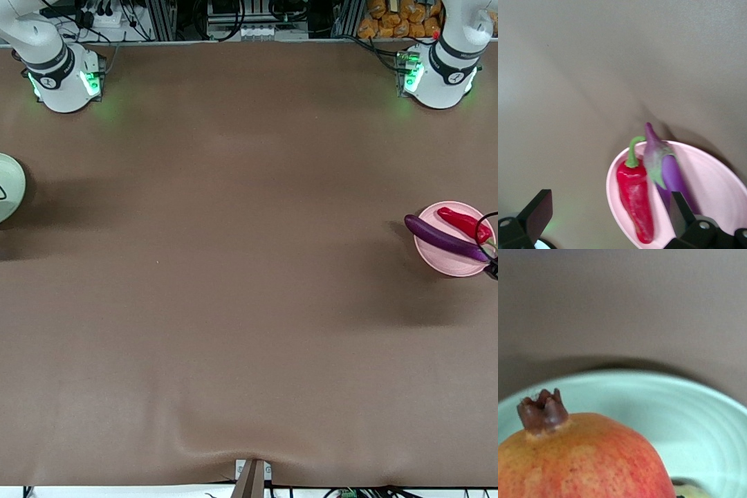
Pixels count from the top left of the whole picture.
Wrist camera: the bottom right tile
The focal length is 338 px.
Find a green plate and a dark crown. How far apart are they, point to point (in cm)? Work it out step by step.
Green plate: pixel (715, 435), depth ≈ 20.6 cm
Dark crown: pixel (541, 410), depth ≈ 12.1 cm
Offset across the image ≈ 9.3 cm
Depth offset = 20.6 - 12.1 = 8.5 cm
Straight-line distance = √(offset across the image² + depth offset²) = √(9.3² + 8.5²) = 12.6 cm
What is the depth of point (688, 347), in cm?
18.4
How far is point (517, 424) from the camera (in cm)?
19.6
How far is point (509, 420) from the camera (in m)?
0.19
